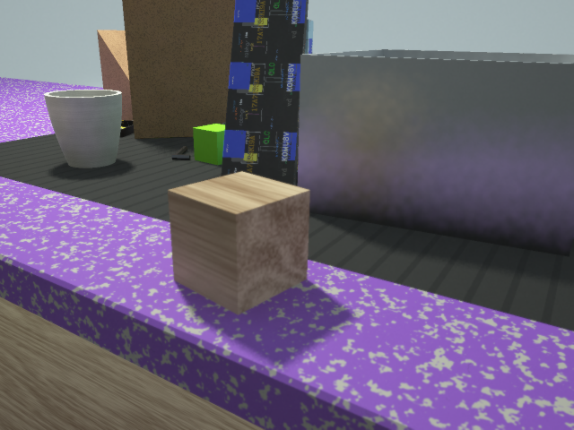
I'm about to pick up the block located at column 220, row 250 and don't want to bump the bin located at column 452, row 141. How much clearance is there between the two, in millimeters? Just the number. 78
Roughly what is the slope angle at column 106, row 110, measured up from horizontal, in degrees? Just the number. 84
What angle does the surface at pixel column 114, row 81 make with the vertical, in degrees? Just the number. 0
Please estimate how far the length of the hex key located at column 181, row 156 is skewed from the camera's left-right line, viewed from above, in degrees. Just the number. 87
